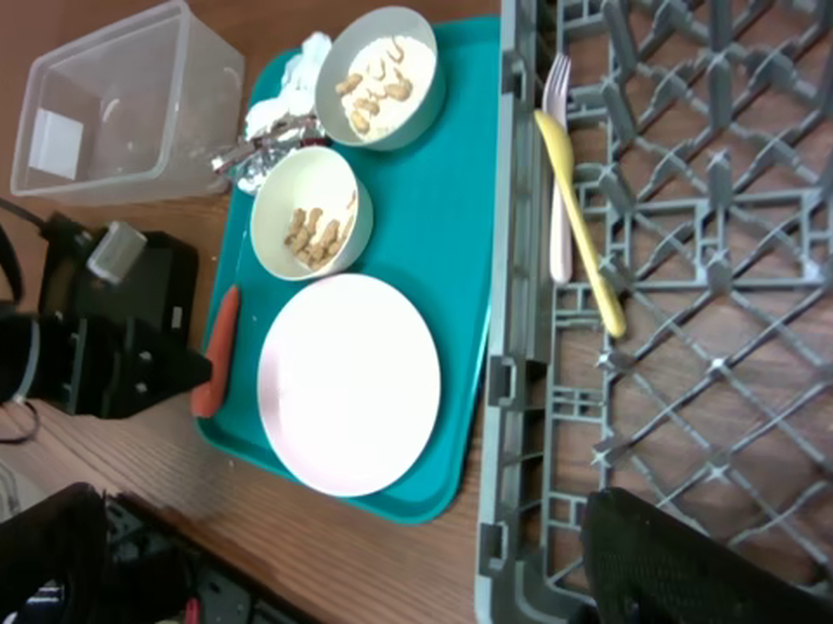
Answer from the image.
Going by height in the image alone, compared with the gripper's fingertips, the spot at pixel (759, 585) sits lower.
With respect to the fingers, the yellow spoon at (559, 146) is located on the right.
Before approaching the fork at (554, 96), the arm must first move 14.4 cm right and 4.4 cm up.
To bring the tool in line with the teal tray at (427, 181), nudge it right.
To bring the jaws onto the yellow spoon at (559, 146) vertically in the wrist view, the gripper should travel 1.7 cm up.
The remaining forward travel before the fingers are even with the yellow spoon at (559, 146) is 30.2 cm.
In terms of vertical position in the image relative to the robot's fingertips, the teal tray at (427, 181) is further up.
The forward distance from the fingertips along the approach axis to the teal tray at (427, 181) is 41.3 cm.
